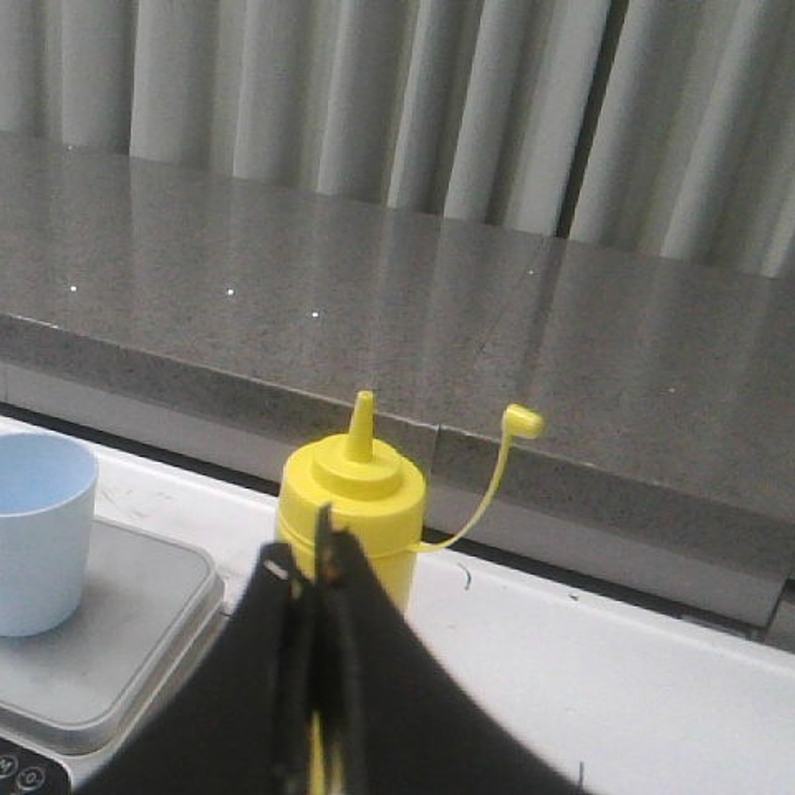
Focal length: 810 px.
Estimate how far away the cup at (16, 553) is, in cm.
39.9
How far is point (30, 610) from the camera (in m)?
0.40
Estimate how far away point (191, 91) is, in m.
1.22
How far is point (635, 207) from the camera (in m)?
1.08
